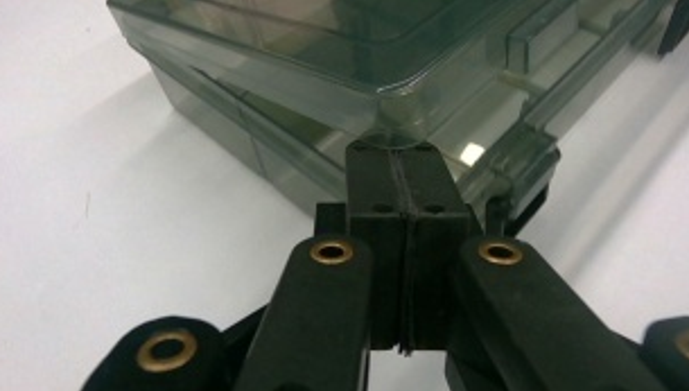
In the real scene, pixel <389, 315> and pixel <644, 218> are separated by 0.107 metres, point to point.
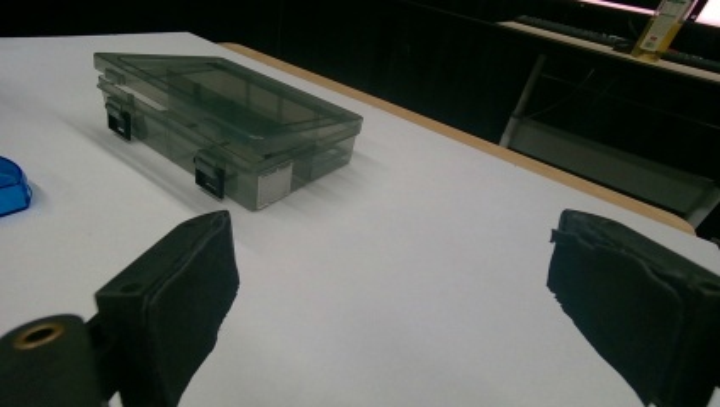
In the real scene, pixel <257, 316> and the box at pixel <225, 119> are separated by 0.134 metres, point to point.
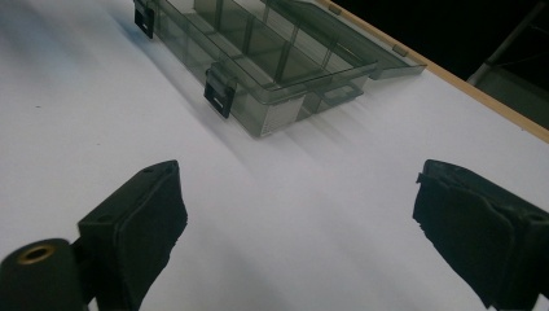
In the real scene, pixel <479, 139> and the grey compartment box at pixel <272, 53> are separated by 0.222 metres, point to point.
